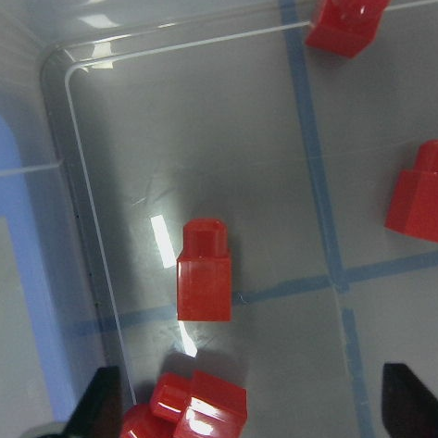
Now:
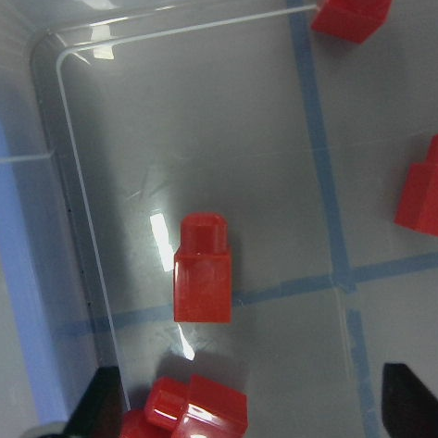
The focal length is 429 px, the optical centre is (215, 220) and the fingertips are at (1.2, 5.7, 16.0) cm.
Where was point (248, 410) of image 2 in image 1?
[248, 403]
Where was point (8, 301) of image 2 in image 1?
[24, 302]
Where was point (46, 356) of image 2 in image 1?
[58, 354]
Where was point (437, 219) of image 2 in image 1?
[424, 223]
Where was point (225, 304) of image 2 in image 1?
[225, 304]
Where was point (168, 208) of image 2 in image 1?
[170, 214]
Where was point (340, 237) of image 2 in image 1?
[334, 240]
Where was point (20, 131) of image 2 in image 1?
[31, 142]
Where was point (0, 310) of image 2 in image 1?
[16, 311]
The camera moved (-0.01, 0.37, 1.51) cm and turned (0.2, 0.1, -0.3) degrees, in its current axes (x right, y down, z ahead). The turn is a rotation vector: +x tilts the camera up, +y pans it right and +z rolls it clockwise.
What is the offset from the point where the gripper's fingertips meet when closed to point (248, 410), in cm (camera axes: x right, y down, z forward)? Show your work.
Match in image 1: (248, 403)
Lens distortion: small
With the camera's turn undone = (248, 403) rotated by (-0.2, -0.1, 0.3) degrees = (246, 405)
Parallax in y = 405 − 410 = -5 px, too small to triangulate
Estimated depth ≈ 27.9 cm
Right of the camera = (x − centre x) × depth ÷ focal length = (248 − 215) × 27.9 ÷ 429 = 2.1 cm
Down from the camera = (y − centre y) × depth ÷ focal length = (410 − 220) × 27.9 ÷ 429 = 12.4 cm
Offset = (right, down, depth) − fingertips = (2.1, 12.4, 27.9) − (1.2, 5.7, 16.0) = (0.9, 6.7, 11.9) cm
Is that point where the fingertips would close? no
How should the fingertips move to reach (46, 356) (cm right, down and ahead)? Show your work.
Match in image 1: (58, 354)
Lens distortion: small
With the camera's turn undone = (58, 354) rotated by (-0.2, -0.1, 0.3) degrees = (56, 355)
Parallax in x = 56 − 46 = 10 px
Pixels from centre = 56 − 215 = -159 px
Depth = (focal length × move right − pixels from centre × move ahead) ÷ parallax = (429 × (-0.01) − (-159) × 1.51) ÷ 10 = (-4.29 − (-240.09)) ÷ 10 = 235.8 ÷ 10 = 23.6 cm
Right of the camera = (x − centre x) × depth ÷ focal length = (46 − 215) × 23.6 ÷ 429 = -9.3 cm
Down from the camera = (y − centre y) × depth ÷ focal length = (356 − 220) × 23.6 ÷ 429 = 7.5 cm
Offset = (right, down, depth) − fingertips = (-9.3, 7.5, 23.6) − (1.2, 5.7, 16.0) = (-10.5, 1.8, 7.6) cm
Is that point where the fingertips would close? no
